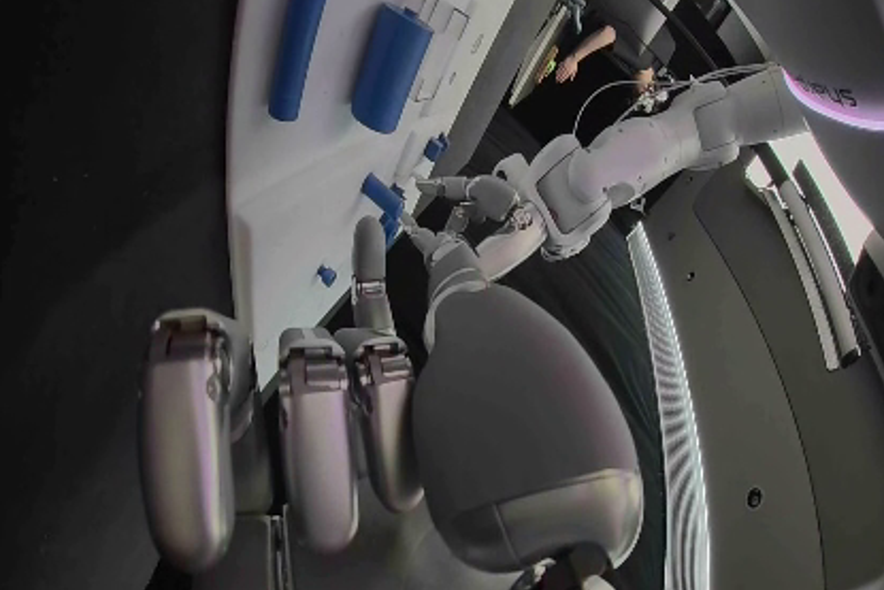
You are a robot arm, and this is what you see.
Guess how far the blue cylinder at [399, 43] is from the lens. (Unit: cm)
13.3 centimetres.
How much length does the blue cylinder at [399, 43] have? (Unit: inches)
2.3 inches.
